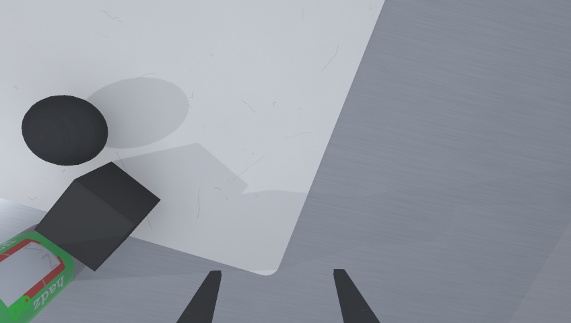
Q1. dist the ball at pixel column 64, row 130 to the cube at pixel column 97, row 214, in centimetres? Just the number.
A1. 5.1

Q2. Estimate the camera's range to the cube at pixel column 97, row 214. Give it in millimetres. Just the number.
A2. 179

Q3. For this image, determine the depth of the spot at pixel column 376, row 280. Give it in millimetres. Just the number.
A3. 246

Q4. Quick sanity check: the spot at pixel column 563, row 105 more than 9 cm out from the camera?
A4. Yep

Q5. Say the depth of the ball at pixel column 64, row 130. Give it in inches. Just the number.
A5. 6.7

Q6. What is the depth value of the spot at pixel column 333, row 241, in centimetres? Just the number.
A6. 23.6

